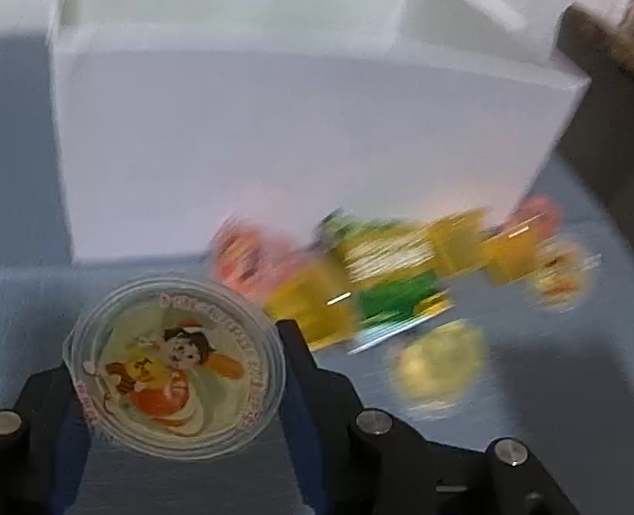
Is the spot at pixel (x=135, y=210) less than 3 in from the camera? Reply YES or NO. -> NO.
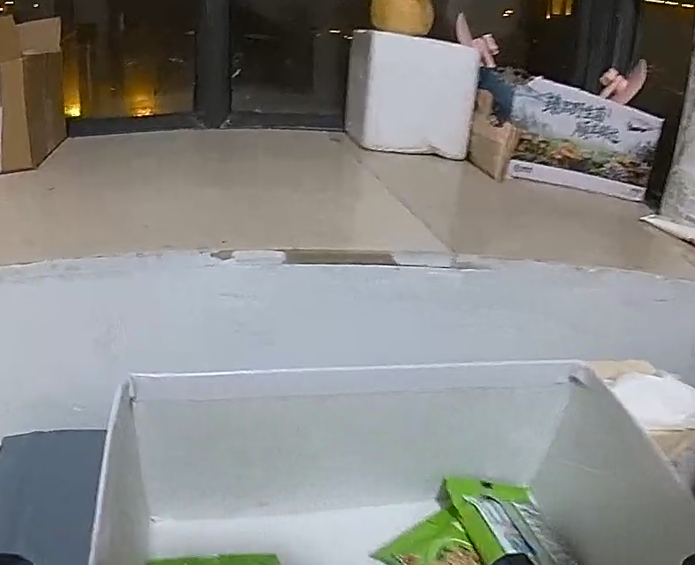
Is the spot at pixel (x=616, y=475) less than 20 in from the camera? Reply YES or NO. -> YES.
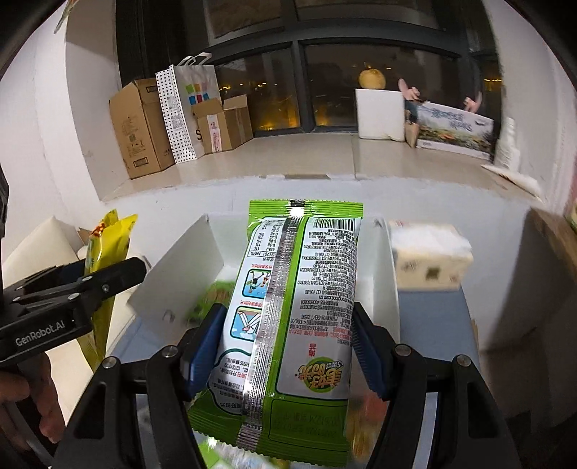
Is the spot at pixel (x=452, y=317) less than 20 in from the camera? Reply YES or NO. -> YES.
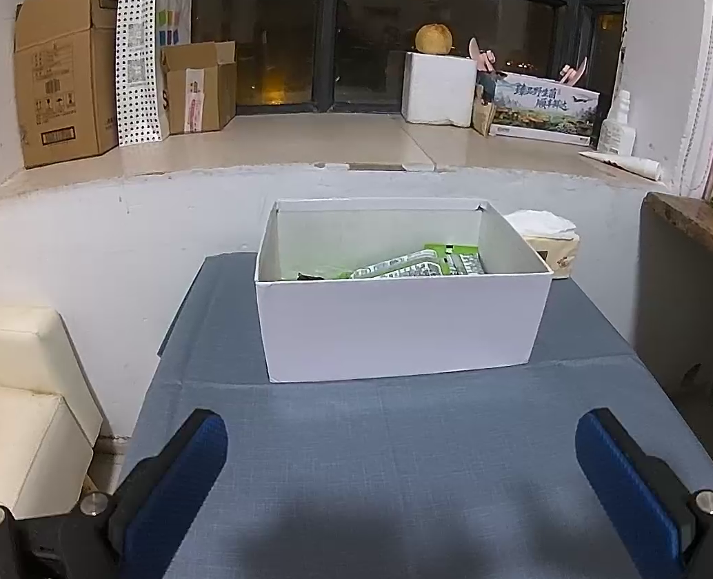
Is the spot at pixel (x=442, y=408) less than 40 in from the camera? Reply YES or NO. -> YES.
